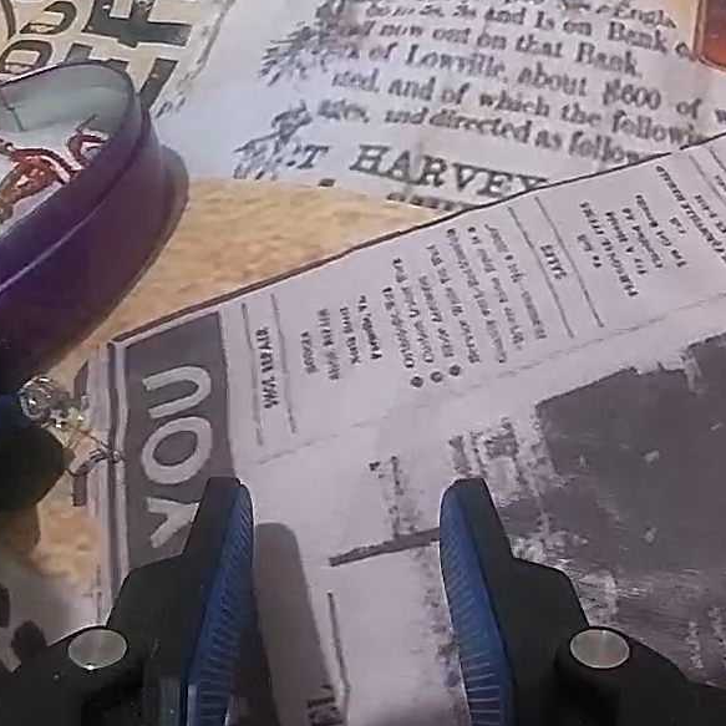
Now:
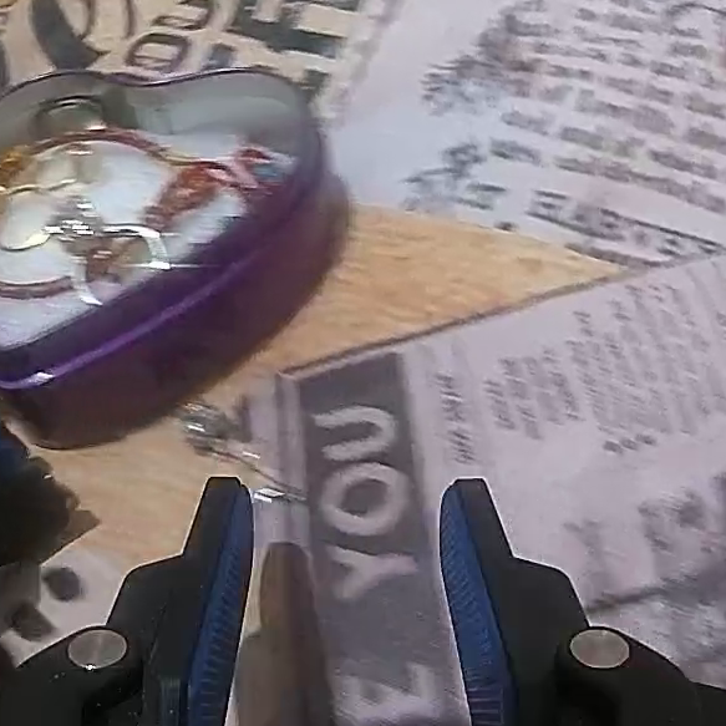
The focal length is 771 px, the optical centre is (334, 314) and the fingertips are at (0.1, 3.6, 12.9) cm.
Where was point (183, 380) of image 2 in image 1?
[26, 356]
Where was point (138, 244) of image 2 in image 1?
out of view
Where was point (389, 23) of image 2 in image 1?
[231, 5]
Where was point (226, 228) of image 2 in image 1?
[47, 209]
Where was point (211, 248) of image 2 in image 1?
[32, 228]
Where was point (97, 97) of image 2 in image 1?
out of view
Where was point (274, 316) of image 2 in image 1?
[110, 289]
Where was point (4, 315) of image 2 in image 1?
out of view
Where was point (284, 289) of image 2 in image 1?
[118, 263]
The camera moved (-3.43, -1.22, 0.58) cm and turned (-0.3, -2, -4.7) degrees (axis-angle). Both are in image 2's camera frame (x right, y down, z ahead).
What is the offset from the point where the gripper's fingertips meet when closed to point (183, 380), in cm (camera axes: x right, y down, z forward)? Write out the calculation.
Same point in image 1: (26, 356)
Lens distortion: too large to triangulate
Estimated depth ≈ 16.5 cm
Right of the camera = (x − centre x) × depth / focal length = (183 − 334) × 16.5 / 771 = -3.2 cm
Down from the camera = (y − centre y) × depth / focal length = (380 − 314) × 16.5 / 771 = 1.4 cm
Offset = (right, down, depth) − fingertips = (-3.2, 1.4, 16.5) − (0.1, 3.6, 12.9) = (-3.3, -2.2, 3.6) cm
Between the fingers? no
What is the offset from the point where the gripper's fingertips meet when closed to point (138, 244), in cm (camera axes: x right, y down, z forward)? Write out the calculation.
Same point in image 1: out of view, so can't triangulate
Estimated depth ≈ 16.6 cm
Right of the camera = (x − centre x) × depth / focal length = (138 − 334) × 16.6 / 771 = -4.2 cm
Down from the camera = (y − centre y) × depth / focal length = (244 − 314) × 16.6 / 771 = -1.5 cm
Offset = (right, down, depth) − fingertips = (-4.2, -1.5, 16.6) − (0.1, 3.6, 12.9) = (-4.3, -5.1, 3.7) cm
Between the fingers? no
